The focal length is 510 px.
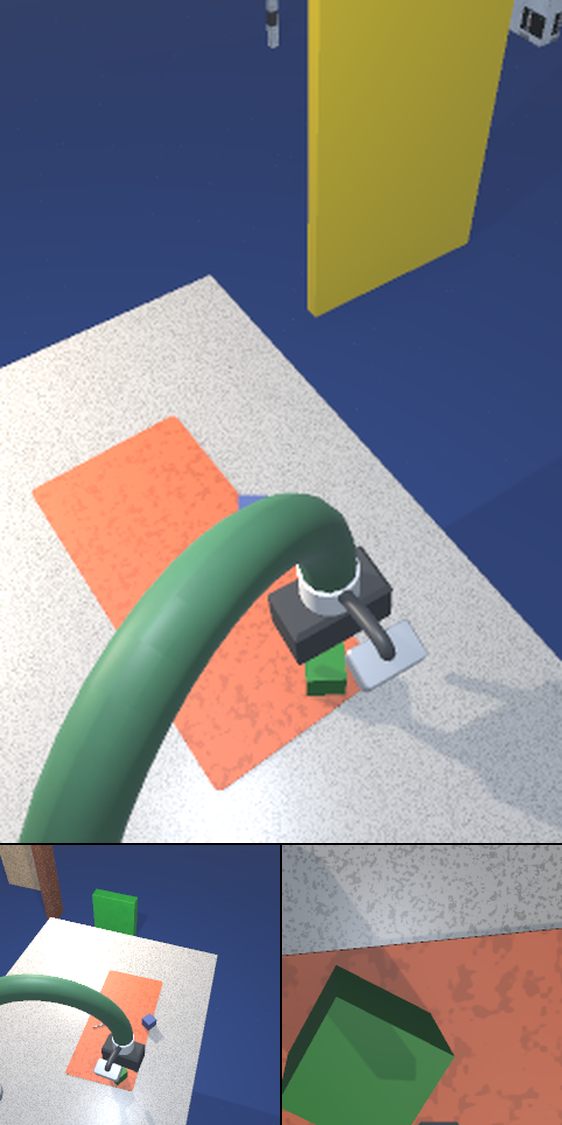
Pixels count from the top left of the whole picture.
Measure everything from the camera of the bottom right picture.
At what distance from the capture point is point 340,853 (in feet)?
0.56

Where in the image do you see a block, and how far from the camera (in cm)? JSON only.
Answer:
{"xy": [363, 1063], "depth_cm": 15.0}

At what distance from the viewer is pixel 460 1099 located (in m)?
0.20

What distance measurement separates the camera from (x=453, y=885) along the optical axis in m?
0.18

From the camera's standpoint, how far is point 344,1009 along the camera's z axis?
5.71 inches

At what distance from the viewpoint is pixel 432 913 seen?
0.18 meters
